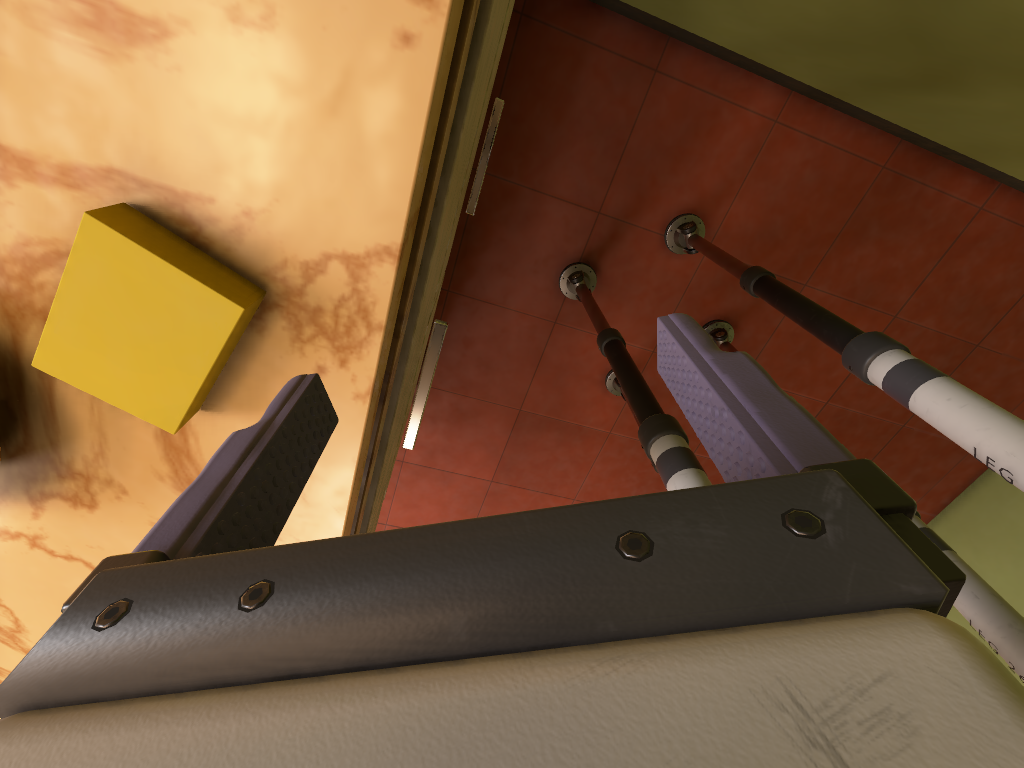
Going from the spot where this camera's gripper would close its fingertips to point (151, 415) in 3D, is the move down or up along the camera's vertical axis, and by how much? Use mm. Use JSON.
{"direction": "down", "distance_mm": 24}

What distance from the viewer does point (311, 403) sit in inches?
5.65

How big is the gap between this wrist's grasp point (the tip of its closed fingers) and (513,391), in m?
1.204

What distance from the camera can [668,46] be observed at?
0.944 meters

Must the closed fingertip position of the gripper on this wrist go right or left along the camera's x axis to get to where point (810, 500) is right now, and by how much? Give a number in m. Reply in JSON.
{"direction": "right", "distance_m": 0.046}

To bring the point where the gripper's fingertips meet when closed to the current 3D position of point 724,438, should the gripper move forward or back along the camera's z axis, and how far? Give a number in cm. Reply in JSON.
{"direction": "back", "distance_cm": 4.9}

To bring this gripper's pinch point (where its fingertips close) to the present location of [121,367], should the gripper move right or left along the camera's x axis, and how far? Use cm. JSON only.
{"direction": "left", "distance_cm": 21.7}

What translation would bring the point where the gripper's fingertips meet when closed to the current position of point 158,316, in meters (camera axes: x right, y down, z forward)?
(-0.184, -0.032, 0.096)

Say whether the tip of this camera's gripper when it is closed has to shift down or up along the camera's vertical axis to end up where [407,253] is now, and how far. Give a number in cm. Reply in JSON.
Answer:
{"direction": "up", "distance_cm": 7.9}

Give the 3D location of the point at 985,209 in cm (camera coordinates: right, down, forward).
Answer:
(117.2, -43.2, 113.1)

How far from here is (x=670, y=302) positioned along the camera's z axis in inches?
48.40

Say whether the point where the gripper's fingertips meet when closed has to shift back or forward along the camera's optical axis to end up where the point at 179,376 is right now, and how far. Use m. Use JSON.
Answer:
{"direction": "forward", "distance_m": 0.114}

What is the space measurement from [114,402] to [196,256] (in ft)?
0.350

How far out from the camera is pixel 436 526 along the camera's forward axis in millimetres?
66

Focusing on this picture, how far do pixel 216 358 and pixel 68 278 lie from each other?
0.076 meters

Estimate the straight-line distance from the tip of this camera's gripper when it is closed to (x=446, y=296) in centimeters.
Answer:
108.5

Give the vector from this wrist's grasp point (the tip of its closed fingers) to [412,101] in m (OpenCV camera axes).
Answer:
(-0.041, -0.135, 0.073)

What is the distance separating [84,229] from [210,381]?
0.323 ft

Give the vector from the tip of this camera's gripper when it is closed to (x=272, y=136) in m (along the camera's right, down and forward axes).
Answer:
(-0.113, -0.121, 0.079)

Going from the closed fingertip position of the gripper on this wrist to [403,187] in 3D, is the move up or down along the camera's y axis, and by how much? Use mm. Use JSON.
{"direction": "up", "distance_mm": 101}
